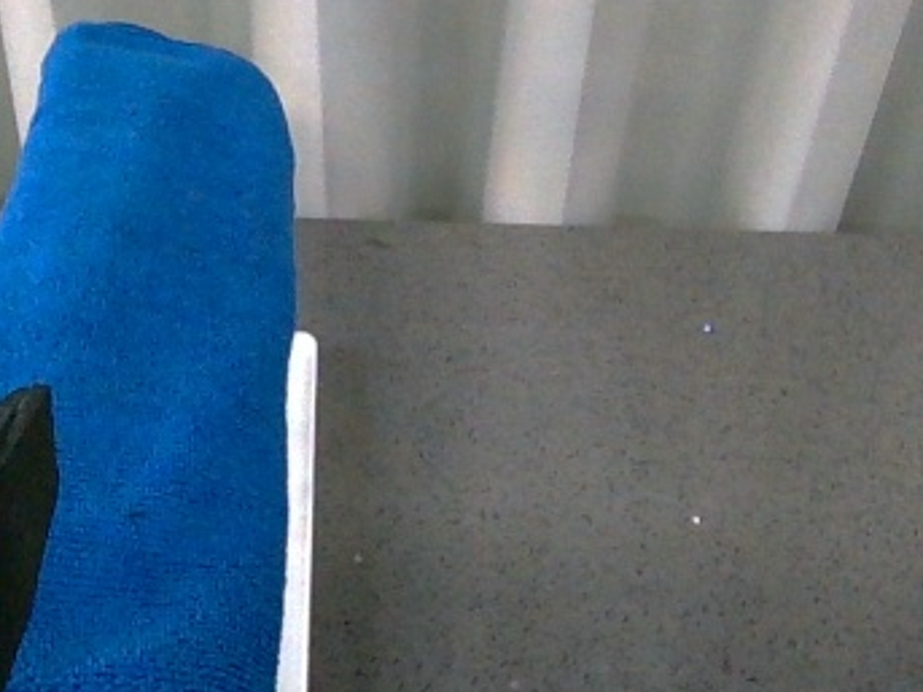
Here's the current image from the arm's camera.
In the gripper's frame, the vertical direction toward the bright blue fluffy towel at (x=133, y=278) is down.
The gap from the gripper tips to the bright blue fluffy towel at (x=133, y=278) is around 24.2 centimeters.
